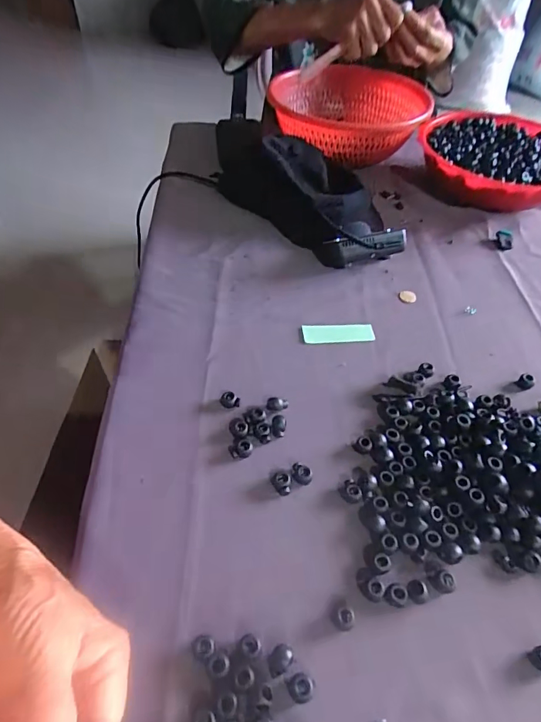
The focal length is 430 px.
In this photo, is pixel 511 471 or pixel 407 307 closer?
pixel 511 471

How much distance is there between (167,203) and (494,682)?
2.151 feet

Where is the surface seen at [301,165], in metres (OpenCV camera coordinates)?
(0.045, -0.282, 0.626)

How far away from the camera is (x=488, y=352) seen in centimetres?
46.7

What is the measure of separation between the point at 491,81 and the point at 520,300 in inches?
72.81

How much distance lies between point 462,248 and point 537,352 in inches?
7.42

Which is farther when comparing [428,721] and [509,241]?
[509,241]

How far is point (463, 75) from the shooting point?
1.756 m

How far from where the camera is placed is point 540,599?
31.5 cm

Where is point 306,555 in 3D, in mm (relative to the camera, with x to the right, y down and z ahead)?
(28, 149, 333)

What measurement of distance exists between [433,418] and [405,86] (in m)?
0.654

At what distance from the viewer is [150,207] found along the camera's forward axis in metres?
0.708

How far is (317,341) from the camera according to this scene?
0.475 meters

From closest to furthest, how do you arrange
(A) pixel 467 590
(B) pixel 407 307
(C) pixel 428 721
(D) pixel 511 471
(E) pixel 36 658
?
(E) pixel 36 658 < (C) pixel 428 721 < (A) pixel 467 590 < (D) pixel 511 471 < (B) pixel 407 307

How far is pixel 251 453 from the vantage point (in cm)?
38.2

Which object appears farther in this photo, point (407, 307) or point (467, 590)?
point (407, 307)

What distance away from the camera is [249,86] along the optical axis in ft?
2.667

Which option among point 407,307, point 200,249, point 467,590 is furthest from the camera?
point 200,249

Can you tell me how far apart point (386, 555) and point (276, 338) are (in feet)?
0.763

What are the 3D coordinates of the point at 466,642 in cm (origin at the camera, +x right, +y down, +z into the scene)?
(13.4, 19.2, 29.7)

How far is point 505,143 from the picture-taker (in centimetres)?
63.9

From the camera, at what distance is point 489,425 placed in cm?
38.9

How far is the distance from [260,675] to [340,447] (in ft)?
0.594
